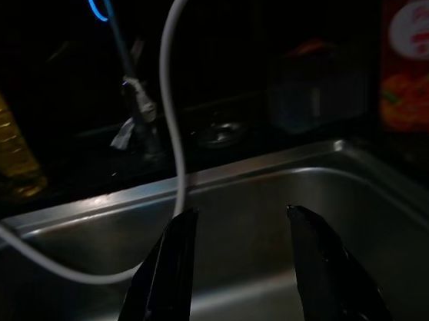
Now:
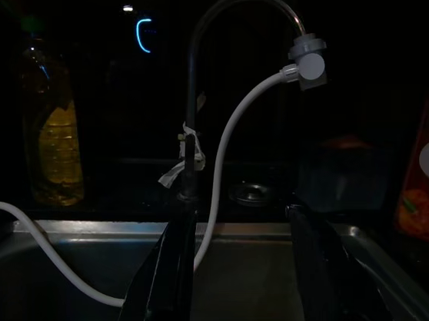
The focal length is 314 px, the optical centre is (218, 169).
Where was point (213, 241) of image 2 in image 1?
[188, 194]
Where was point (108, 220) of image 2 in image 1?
[77, 200]
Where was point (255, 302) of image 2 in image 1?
[252, 245]
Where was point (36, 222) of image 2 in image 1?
[2, 221]
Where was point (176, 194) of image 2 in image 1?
[142, 156]
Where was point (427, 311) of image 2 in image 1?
[423, 205]
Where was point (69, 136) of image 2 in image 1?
[7, 123]
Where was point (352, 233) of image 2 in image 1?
[337, 148]
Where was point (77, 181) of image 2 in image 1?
[35, 169]
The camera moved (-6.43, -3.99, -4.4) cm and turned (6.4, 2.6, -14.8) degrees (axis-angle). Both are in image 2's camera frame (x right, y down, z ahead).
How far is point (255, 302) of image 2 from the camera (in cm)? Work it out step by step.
In image 1: (252, 245)
Lens distortion: small
Without the rotation = (252, 245) rotated by (-6.4, -2.6, 14.8) degrees = (213, 287)
Shift in x = 213 − 255 = -42 px
Pixels from centre = 213 − 218 = -5 px
Depth = (focal length × move right − pixels from centre × move ahead) / shift = (314 × (-6.43) − (-5) × (-4.4)) / (-42) = (-2019.02 − 22) / (-42) = -2041.02 / (-42) = 48.6 cm
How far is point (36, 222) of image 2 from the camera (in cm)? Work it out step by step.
In image 1: (2, 221)
Lens distortion: small
Without the rotation = (2, 221) rotated by (-6.4, -2.6, 14.8) degrees = (-34, 197)
Shift in x = -34 − 36 = -70 px
Pixels from centre = -34 − 218 = -252 px
Depth = (focal length × move right − pixels from centre × move ahead) / shift = (314 × (-6.43) − (-252) × (-4.4)) / (-70) = (-2019.02 − 1108.8) / (-70) = -3127.82 / (-70) = 44.7 cm
